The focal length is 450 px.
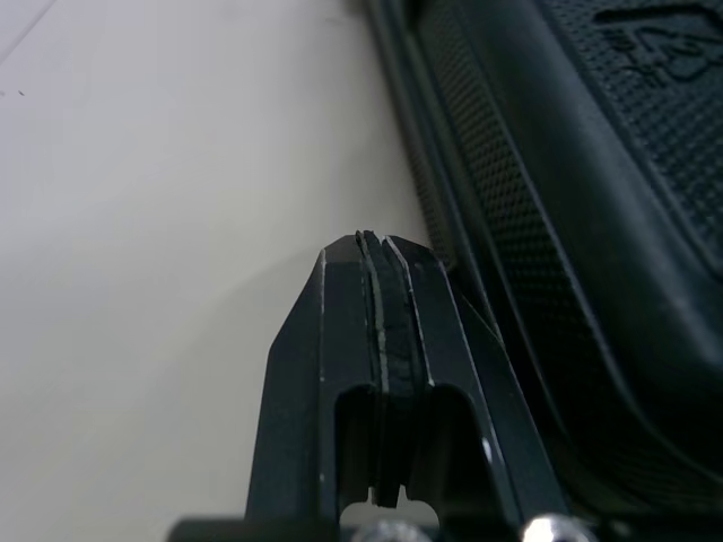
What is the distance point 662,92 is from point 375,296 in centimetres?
5.6

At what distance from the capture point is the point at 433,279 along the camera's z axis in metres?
0.067

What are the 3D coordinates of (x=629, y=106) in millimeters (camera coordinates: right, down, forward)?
(40, -25, 66)

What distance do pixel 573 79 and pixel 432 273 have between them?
36 mm

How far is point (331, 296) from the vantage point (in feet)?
0.209

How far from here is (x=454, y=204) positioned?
0.085m

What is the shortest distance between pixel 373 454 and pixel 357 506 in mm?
13

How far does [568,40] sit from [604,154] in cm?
2.4

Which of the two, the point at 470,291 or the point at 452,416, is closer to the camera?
the point at 452,416

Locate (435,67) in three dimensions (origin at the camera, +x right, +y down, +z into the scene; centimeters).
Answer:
(1.6, -4.5, 9.9)

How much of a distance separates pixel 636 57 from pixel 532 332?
0.049 meters

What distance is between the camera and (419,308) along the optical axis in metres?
0.063

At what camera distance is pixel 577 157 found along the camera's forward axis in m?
0.062

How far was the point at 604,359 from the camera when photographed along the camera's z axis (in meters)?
0.058

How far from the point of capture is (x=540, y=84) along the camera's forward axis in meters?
0.068

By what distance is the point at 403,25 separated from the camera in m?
0.115

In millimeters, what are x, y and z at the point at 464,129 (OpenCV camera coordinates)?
(20, -27, 85)

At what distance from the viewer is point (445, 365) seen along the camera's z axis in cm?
5.7

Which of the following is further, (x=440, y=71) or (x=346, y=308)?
(x=440, y=71)

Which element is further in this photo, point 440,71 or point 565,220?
point 440,71
